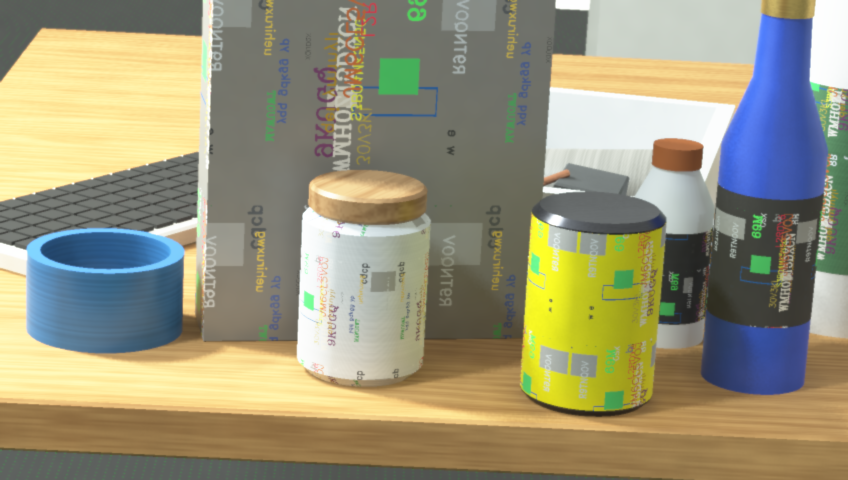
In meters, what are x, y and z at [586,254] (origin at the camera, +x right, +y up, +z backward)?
(0.087, -0.008, -1.264)

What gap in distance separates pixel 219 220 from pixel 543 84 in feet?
0.668

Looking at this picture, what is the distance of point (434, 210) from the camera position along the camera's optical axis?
54.44 inches

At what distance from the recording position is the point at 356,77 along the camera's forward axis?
4.433 feet

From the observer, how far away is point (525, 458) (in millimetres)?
1284

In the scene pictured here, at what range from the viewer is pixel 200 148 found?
4.571 ft

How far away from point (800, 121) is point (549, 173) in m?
0.320

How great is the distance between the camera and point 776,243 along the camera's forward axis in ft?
4.323

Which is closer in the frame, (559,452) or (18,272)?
(559,452)

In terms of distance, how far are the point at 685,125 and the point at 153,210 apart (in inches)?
15.81

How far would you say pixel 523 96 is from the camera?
1.373 meters

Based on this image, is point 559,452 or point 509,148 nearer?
point 559,452

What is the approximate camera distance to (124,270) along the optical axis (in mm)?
1345

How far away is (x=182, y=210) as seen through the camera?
1.586 metres

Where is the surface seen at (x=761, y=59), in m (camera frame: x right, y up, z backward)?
(0.187, 0.100, -1.311)

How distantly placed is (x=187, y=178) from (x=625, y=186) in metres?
0.322

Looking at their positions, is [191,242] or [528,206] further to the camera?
[191,242]

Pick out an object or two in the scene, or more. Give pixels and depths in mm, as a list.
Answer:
- can [592, 303]: 1271 mm
